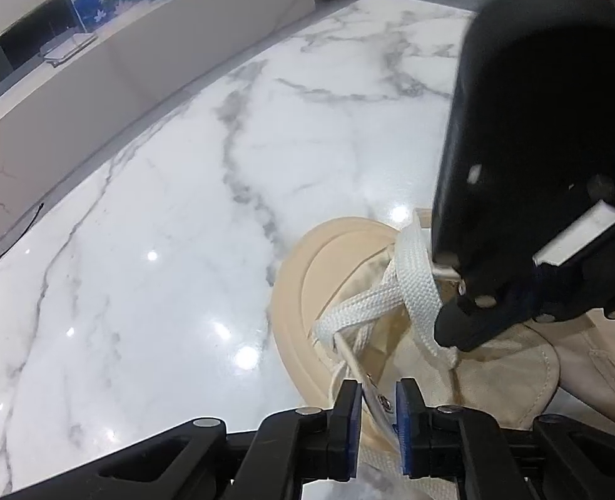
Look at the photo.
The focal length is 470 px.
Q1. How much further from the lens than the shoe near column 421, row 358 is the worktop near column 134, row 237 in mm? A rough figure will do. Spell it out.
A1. one hundred ninety-five millimetres

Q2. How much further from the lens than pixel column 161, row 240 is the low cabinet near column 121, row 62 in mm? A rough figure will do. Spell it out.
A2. eight hundred seventy-one millimetres

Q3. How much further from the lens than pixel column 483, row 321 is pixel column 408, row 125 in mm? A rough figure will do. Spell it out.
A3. two hundred thirty-one millimetres

